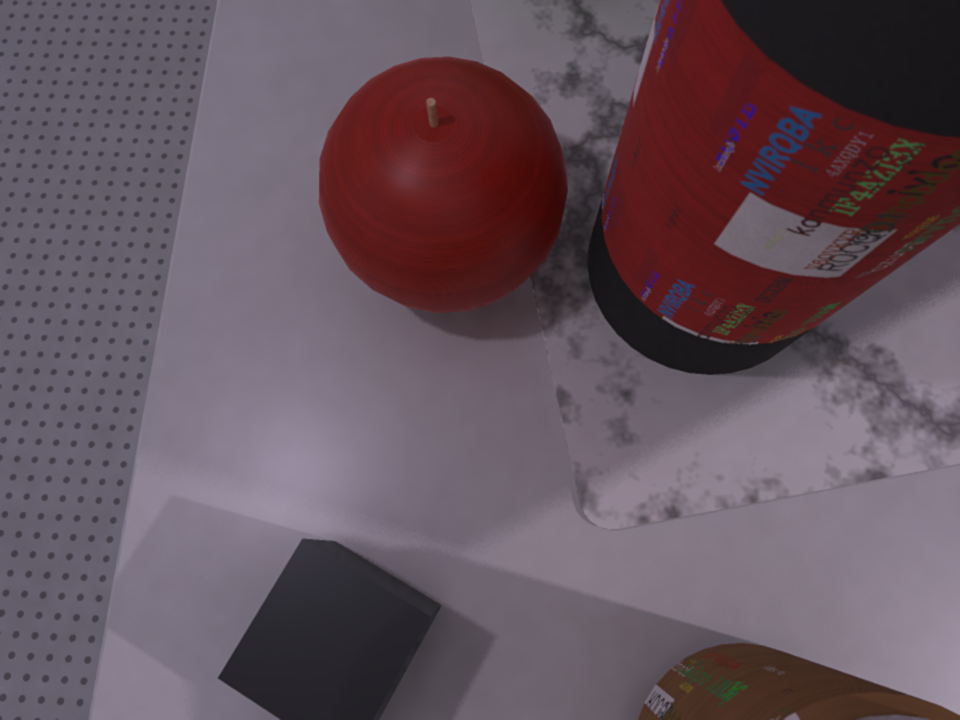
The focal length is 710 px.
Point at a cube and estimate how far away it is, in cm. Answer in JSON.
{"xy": [330, 637], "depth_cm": 20.3}
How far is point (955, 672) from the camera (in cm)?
23.7
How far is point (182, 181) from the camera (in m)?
1.009
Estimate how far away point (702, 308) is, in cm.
20.6
